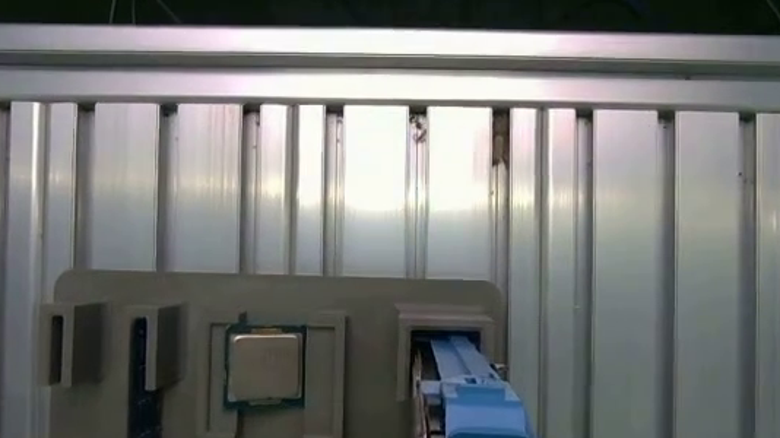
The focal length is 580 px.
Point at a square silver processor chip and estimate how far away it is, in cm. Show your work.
Pixel: (265, 361)
Edges: (228, 367), (301, 367)
Span in pixels = 301 - 228 = 73 px
Real span ≈ 3.2 cm
Distance = focal length * real span / span in pixels = 580 * 3.2 / 73 = 25.4 cm
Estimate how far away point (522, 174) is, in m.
0.28
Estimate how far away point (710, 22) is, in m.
1.13
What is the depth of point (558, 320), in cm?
27.8
